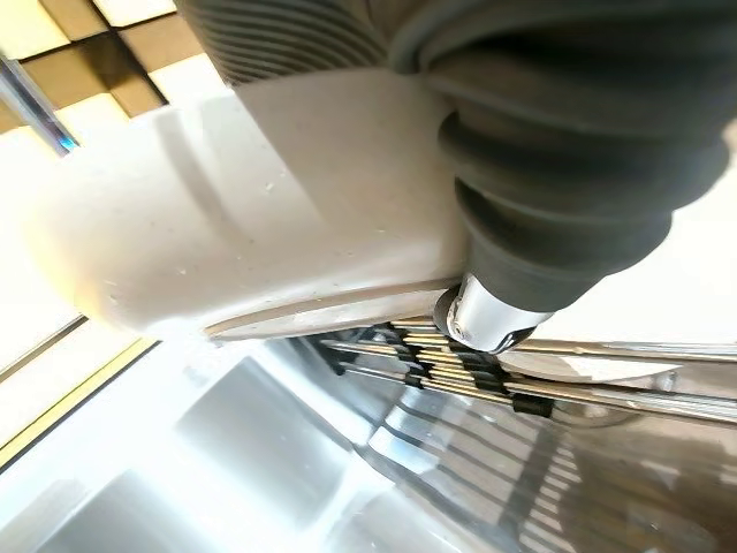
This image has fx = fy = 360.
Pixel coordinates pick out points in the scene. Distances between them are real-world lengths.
* **line length the point at (418, 240) to the point at (97, 283):** 3.1 inches
* **depth to the point at (485, 212):** 2.7 inches
* **distance the point at (362, 171) to the point at (99, 247):** 2.5 inches
* **which farther the point at (99, 247) or the point at (382, 67):** The point at (99, 247)
* **the point at (362, 171) depth (from camera):** 2.9 inches
* **straight-line distance the point at (225, 141) to the point at (382, 67):** 1.3 inches
